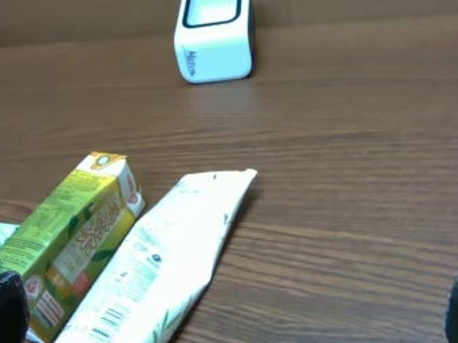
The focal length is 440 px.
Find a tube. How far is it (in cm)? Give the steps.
Pixel: (153, 280)
Edge pixels: (115, 255), (189, 306)
Apparent span = √((189 - 115)² + (306 - 255)²) = 90 px
Physical span ≈ 5.8 cm
Depth = focal length × physical span / apparent span = 440 × 5.8 / 90 = 28.4 cm
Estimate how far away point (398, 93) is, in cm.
43.9
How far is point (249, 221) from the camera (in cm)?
33.7
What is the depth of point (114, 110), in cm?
53.1
